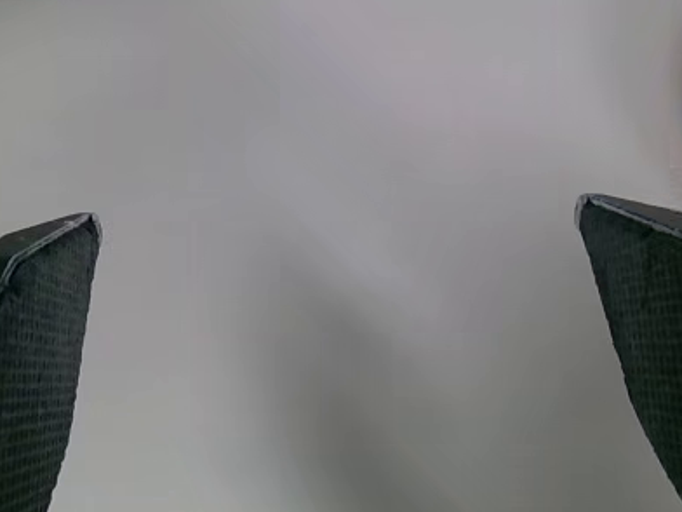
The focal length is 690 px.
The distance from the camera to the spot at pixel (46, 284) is 0.077 m.
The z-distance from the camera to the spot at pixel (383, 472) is 0.162 m.
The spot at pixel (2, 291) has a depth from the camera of 0.067 m.
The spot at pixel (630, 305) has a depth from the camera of 0.091 m.
